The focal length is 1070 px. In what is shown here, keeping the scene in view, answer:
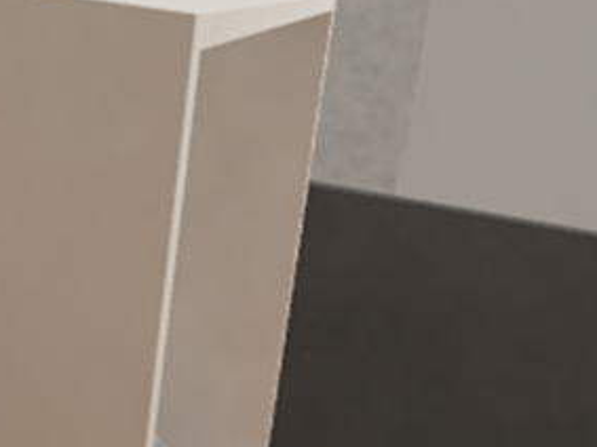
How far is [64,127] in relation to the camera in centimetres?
23.3

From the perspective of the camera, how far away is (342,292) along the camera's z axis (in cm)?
98.1

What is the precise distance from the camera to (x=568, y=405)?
963 mm

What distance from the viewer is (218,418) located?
593mm

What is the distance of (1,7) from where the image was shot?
0.752ft

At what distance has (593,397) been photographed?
0.957 m
